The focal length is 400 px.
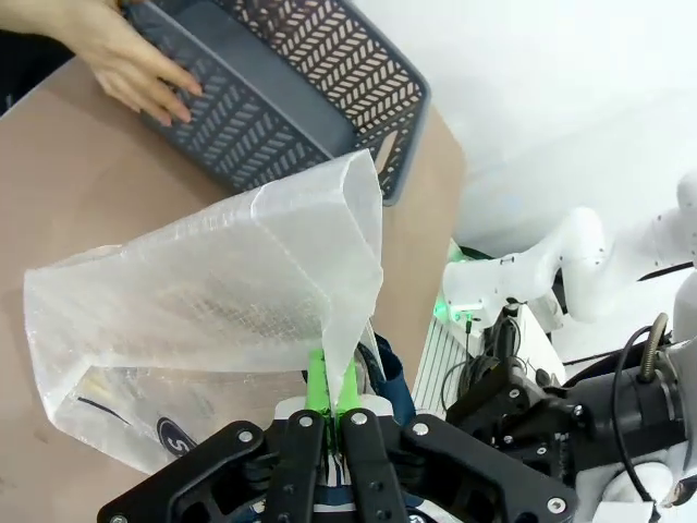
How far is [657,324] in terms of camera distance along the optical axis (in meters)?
0.18

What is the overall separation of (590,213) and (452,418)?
696mm

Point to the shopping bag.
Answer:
[217,293]

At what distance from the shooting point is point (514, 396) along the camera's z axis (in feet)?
0.61

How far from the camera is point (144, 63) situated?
0.784 ft

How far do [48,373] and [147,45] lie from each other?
26.0cm

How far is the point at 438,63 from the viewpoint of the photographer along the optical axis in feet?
3.50

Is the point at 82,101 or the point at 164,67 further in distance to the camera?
the point at 82,101

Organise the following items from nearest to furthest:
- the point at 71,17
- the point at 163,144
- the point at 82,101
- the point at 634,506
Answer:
1. the point at 634,506
2. the point at 71,17
3. the point at 82,101
4. the point at 163,144

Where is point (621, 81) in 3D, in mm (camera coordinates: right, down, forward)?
(834, -567, 904)

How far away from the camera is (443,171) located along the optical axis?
77.7 cm

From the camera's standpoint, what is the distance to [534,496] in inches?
2.77

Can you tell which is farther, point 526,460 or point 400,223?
point 400,223

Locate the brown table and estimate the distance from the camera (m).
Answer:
(65, 185), 0.274 m

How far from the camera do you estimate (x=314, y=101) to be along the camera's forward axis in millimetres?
521

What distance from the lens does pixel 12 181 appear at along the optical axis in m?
0.24

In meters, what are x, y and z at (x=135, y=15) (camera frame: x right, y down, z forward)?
(-0.159, -0.188, 0.222)

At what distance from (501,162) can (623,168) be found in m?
0.47

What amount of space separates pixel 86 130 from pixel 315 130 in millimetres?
302

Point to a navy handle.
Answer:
(387, 372)

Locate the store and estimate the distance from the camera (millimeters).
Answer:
[312,105], 518 millimeters
